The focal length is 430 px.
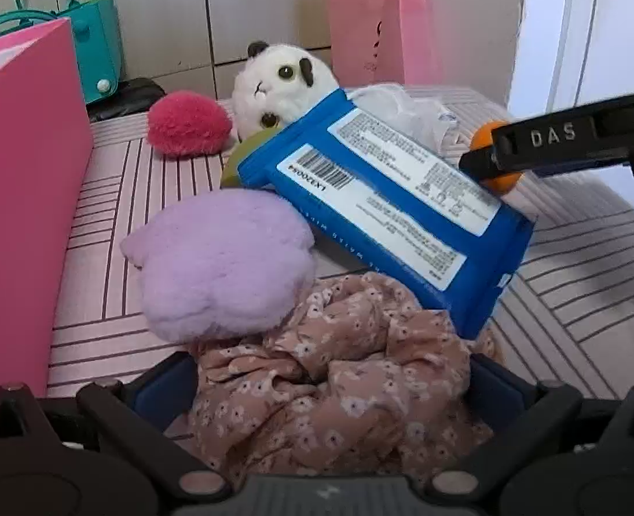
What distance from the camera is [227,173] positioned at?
0.718 ft

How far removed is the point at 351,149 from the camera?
20.5 cm

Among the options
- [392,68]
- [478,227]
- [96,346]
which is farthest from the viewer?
[392,68]

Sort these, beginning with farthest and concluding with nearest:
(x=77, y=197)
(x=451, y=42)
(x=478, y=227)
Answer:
(x=451, y=42) > (x=77, y=197) > (x=478, y=227)

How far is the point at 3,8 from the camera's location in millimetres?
653

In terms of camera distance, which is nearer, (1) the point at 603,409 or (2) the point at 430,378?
(1) the point at 603,409

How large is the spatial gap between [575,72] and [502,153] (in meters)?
0.57

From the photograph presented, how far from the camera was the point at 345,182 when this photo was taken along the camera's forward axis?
19.3 centimetres

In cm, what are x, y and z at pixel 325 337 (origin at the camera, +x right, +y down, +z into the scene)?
(0.3, 2.5, 13.4)

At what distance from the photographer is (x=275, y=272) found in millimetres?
141

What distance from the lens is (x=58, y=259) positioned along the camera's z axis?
198 mm

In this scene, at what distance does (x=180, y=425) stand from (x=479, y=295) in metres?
0.13

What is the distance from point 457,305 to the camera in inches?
6.63

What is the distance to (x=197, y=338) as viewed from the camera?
0.13 meters

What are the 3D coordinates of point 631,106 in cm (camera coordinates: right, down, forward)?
(11.6, -5.6, 12.2)

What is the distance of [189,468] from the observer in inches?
2.46

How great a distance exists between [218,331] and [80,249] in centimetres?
13.5

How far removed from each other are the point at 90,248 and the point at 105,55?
2.229 feet

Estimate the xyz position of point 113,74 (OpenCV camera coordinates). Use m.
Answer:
(-0.403, -0.360, 0.729)

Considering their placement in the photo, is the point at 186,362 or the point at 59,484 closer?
the point at 59,484

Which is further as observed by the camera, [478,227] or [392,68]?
[392,68]

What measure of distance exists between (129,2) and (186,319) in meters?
0.98

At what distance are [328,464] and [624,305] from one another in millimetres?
175
